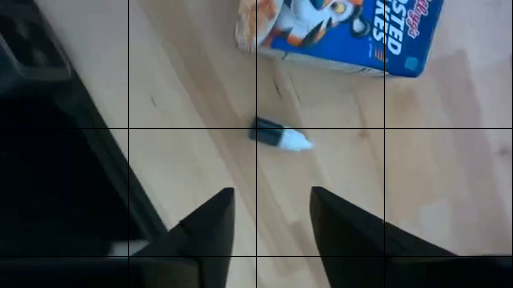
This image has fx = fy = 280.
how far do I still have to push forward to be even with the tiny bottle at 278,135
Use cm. Along where the gripper points, the separation between its tips and the tiny bottle at 278,135 is 10.3 centimetres.
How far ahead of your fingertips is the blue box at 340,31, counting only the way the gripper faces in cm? The along-axis distance from the fingertips to the blue box at 340,31 works out to 8.7 centimetres.
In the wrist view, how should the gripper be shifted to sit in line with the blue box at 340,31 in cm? Aligning the claw with the blue box at 340,31 in the gripper frame takes 4.2 centimetres to the right and 6.6 centimetres up.
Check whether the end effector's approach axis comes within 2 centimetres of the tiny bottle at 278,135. Yes
